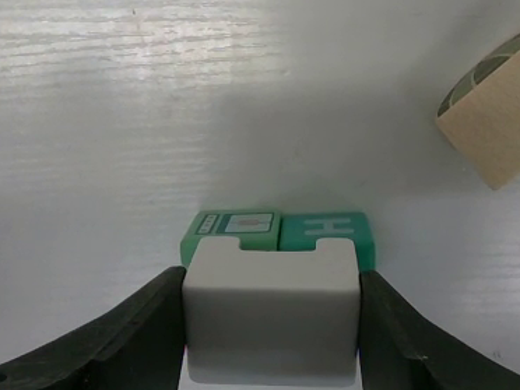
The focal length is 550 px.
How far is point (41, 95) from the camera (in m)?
0.182
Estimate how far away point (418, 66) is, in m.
0.176
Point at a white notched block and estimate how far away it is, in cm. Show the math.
Position in the image: (270, 315)
Opposite edges: (270, 383), (272, 251)
Apparent span = √((272 − 270)² + (383 − 251)²) = 132 px
Physical span ≈ 3.4 cm
Distance = focal length × physical span / apparent span = 550 × 3.4 / 132 = 14.2 cm
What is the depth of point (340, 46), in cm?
17.5
